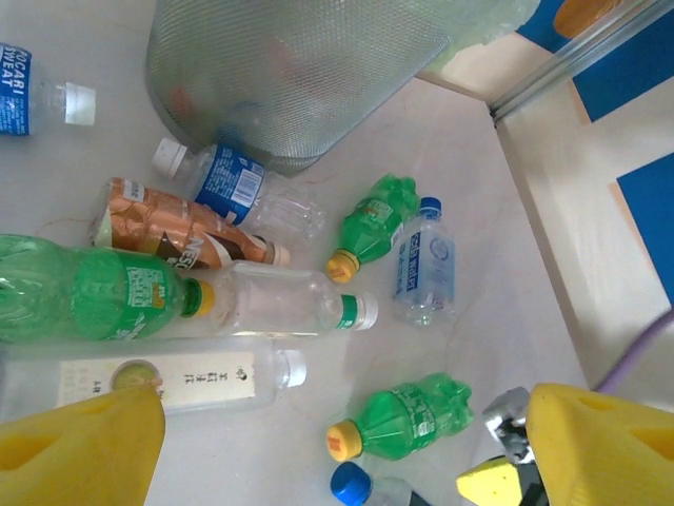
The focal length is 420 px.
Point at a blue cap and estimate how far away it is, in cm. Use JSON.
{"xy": [350, 484], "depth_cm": 33.4}
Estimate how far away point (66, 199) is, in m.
0.33
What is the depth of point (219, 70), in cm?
31.8
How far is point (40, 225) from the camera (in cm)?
31.4
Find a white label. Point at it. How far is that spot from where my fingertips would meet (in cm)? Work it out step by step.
Where the fingertips would meet: pixel (344, 406), depth ~ 9.4 cm
White label: pixel (197, 378), depth ~ 28.2 cm
Ahead = object depth - fingertip depth = 28.2 - 9.4 = 18.8 cm
Right of the fingertips ~ -9.7 cm
Down from the fingertips ~ 5.2 cm
Total distance = sqrt(ahead**2 + right**2 + down**2) = sqrt(18.8**2 + (-9.7)**2 + 5.2**2) = 21.8 cm
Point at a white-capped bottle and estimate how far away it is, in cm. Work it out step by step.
Pixel: (254, 197)
Edges: (159, 146), (319, 233)
Size in the image = sqrt((319 - 159)**2 + (233 - 146)**2) = 182 px
True size ~ 15.8 cm
Distance = focal length * true size / size in the image = 420 * 15.8 / 182 = 36.5 cm
